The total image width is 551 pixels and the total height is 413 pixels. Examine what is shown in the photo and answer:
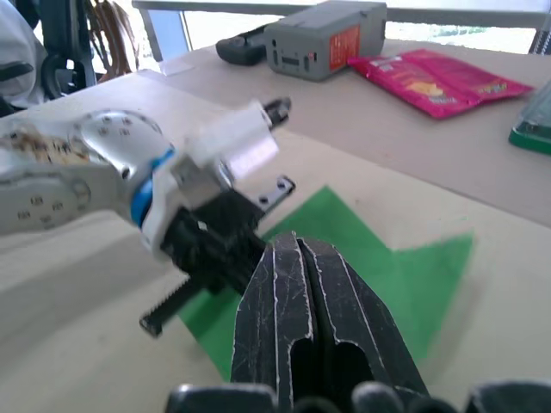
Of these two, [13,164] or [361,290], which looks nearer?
[361,290]

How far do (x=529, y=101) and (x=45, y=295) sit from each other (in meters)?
0.560

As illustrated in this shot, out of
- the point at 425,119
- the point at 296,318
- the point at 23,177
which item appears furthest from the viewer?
the point at 425,119

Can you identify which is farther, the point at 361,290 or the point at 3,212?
the point at 3,212

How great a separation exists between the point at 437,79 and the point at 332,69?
0.497 ft

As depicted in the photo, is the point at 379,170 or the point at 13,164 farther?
the point at 379,170

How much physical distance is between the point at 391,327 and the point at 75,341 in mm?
246

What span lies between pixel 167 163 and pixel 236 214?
0.048 m

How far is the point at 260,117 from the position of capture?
17.4cm

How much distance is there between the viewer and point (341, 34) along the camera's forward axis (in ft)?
1.624

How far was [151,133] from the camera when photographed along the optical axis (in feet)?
0.775

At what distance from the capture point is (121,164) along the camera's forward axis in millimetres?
216

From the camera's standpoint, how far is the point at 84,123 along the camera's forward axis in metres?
0.223

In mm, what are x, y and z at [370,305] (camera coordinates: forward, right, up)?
(67, 19, -20)

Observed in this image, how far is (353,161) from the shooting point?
13.64 inches

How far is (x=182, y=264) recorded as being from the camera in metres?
0.191

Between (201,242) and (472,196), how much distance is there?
0.783 ft

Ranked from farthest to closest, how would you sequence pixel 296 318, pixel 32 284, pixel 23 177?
pixel 32 284 → pixel 23 177 → pixel 296 318

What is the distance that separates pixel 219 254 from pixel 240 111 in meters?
0.078

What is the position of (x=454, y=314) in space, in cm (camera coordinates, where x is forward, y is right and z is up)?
(20.5, 10.9, -6.8)

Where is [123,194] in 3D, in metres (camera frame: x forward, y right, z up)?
(0.223, -0.102, 0.006)

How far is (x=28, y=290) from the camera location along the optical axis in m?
0.273

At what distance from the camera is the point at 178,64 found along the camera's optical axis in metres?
0.698
